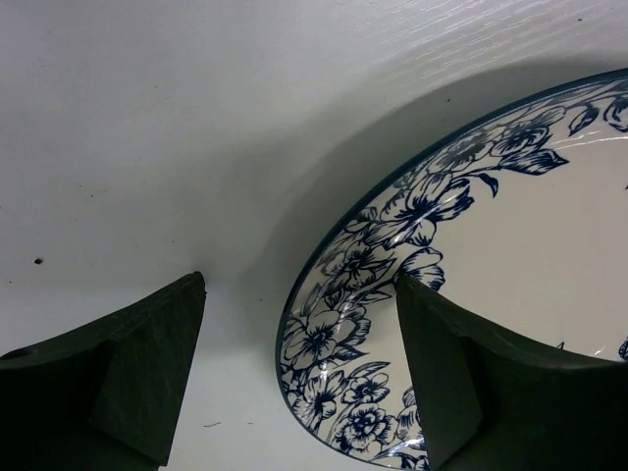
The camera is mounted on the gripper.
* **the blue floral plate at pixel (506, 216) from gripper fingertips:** 0.08m
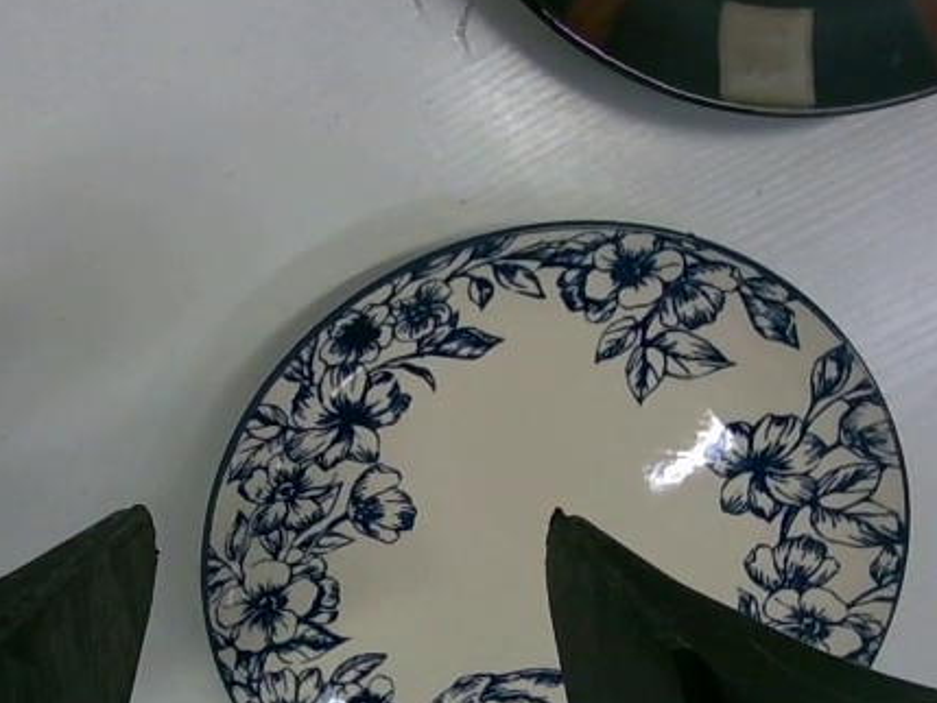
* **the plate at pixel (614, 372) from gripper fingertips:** 0.14m
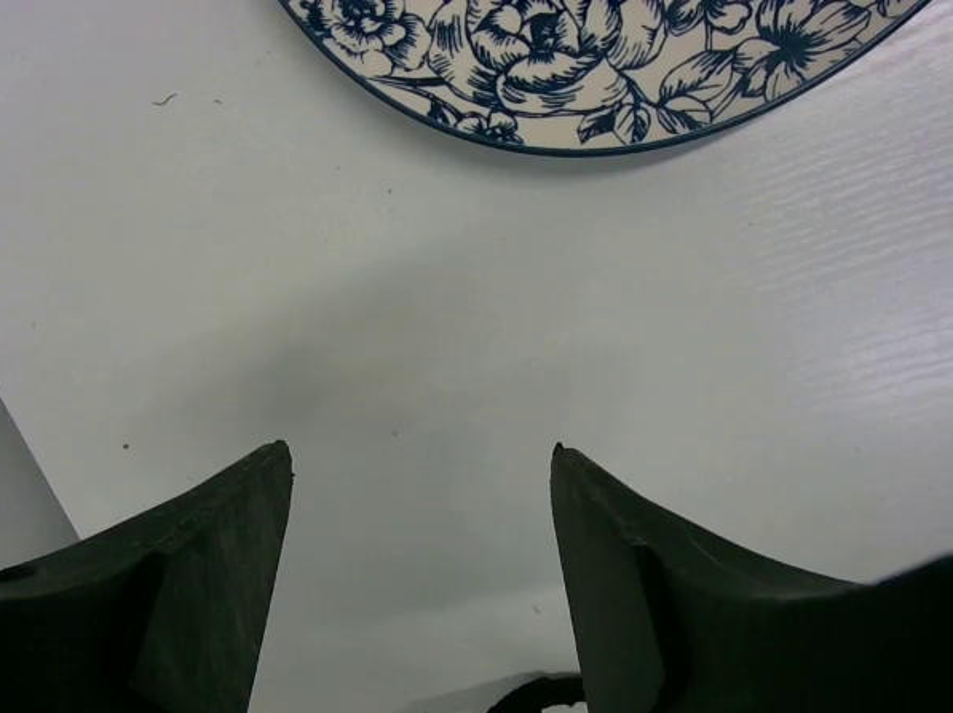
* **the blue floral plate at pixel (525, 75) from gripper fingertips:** 0.11m
